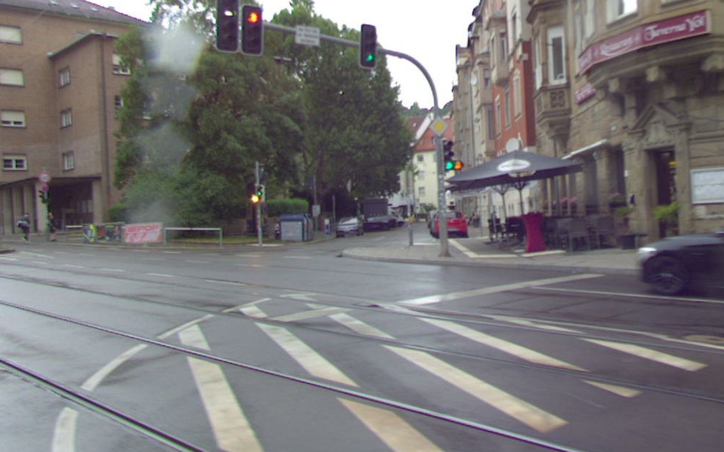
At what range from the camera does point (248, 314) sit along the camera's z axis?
34.9 feet

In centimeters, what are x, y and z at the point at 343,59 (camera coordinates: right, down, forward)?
(-156, -1556, 6993)

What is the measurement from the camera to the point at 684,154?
15.8 m

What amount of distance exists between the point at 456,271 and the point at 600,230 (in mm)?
4352

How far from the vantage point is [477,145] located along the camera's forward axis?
60832mm

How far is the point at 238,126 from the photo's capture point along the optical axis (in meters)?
43.5

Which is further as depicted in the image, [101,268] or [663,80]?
[101,268]

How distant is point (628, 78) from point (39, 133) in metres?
56.5

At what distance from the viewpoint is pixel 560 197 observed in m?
27.7

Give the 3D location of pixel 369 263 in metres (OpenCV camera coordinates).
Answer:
(0.26, 1.04, 20.73)

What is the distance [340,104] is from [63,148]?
24095mm

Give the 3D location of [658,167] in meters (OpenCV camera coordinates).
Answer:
(7.37, -1.40, 17.28)

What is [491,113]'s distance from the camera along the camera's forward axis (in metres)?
50.6

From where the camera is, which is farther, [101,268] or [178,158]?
[178,158]

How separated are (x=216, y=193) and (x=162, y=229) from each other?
366 cm

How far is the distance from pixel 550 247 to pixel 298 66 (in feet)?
176

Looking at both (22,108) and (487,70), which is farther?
(22,108)

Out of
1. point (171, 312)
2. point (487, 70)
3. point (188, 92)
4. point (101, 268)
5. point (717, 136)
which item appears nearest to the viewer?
point (171, 312)

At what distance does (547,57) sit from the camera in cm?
2545

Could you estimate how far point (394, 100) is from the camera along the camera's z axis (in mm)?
72432

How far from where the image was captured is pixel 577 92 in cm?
2335

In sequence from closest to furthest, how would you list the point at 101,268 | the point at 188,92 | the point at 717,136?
the point at 717,136 → the point at 101,268 → the point at 188,92

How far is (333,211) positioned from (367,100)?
48.6 ft
